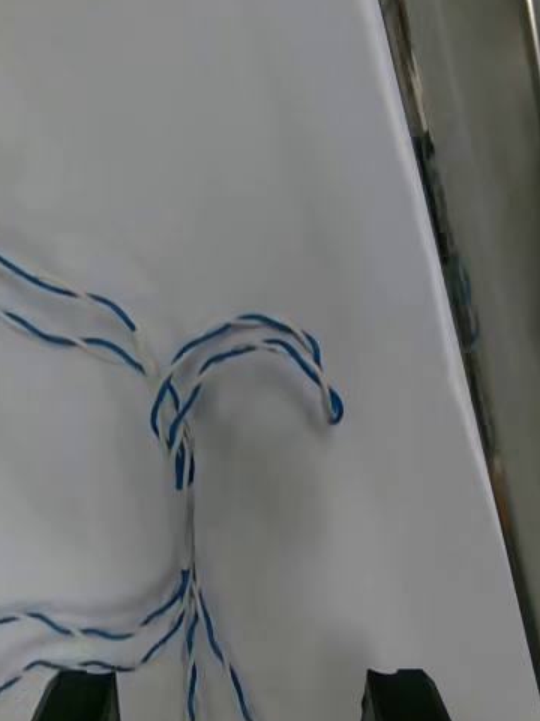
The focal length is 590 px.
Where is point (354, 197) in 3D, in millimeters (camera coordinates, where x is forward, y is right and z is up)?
(119, 16, 32)

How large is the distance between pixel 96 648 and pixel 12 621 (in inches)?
0.81

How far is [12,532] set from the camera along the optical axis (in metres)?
0.128

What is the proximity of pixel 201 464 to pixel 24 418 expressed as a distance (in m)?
0.039

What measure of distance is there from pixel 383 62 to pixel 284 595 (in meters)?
0.111

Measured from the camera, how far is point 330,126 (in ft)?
0.384

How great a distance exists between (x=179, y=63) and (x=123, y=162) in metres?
0.021

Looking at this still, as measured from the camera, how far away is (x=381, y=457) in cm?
12.7

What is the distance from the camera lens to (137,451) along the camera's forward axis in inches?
4.94

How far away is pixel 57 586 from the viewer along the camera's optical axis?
0.130 m

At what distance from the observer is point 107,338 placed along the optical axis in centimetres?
12.2

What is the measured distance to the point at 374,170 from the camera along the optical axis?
0.118 m

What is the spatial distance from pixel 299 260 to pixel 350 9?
46 mm

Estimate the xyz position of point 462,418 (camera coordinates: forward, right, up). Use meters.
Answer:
(0.126, 0.040, -0.012)

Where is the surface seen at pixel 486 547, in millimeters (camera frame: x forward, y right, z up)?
(129, 47, -41)

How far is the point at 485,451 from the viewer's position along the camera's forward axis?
12.6 centimetres

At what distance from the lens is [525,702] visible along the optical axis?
13.3 cm
